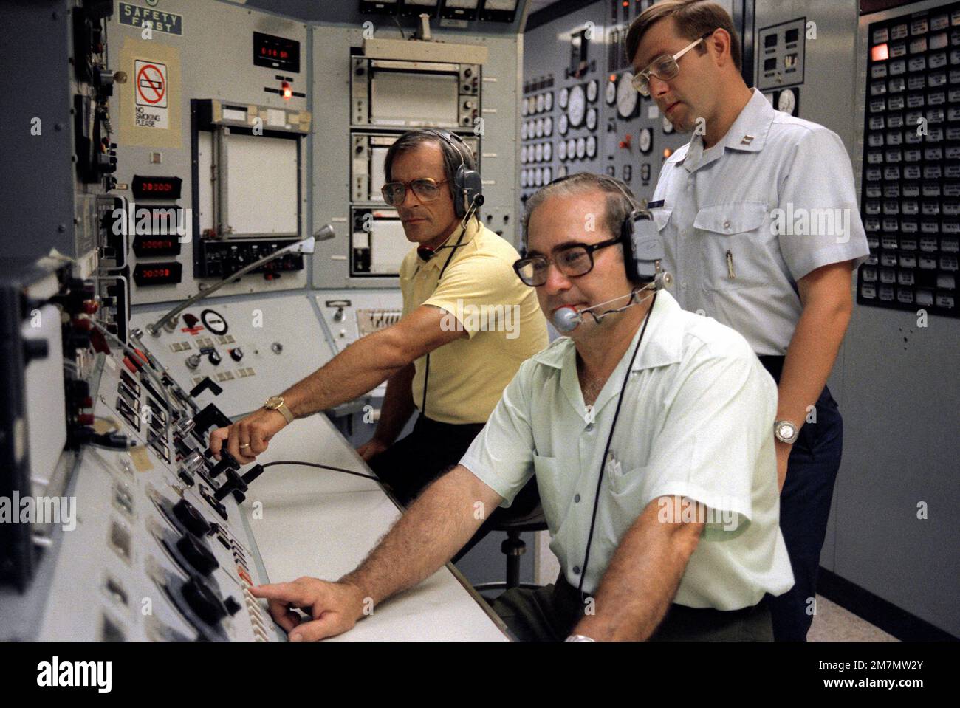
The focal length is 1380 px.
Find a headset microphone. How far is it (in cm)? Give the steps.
Position in the image: (576, 316)
Edges: (553, 325), (672, 280)
Size in pixels = √((672 - 553)² + (325 - 280)²) = 127 px
Real size ≈ 17.1 cm
Distance = focal length · real size / size in pixels = 1380 · 17.1 / 127 = 185.8 cm
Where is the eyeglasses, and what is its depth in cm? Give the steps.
Position in the image: (563, 261)
Edges: (517, 275), (619, 242)
Size in pixels = √((619 - 517)² + (275 - 242)²) = 107 px
Real size ≈ 14.9 cm
Distance = focal length · real size / size in pixels = 1380 · 14.9 / 107 = 192.2 cm
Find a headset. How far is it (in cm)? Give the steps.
Position in the image: (460, 208)
Edges: (422, 413), (463, 139)
Size in pixels = √((463 - 422)² + (413 - 139)²) = 277 px
Real size ≈ 53.5 cm
Distance = focal length · real size / size in pixels = 1380 · 53.5 / 277 = 266.5 cm
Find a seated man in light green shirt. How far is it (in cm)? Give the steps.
Position in the image: (603, 458)
Edges: (515, 634), (653, 231)
Size in pixels = √((653 - 515)² + (634 - 231)²) = 426 px
Real size ≈ 58.2 cm
Distance = focal length · real size / size in pixels = 1380 · 58.2 / 426 = 188.5 cm
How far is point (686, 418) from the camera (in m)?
1.789
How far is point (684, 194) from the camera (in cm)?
243.3
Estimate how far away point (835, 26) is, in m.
3.290
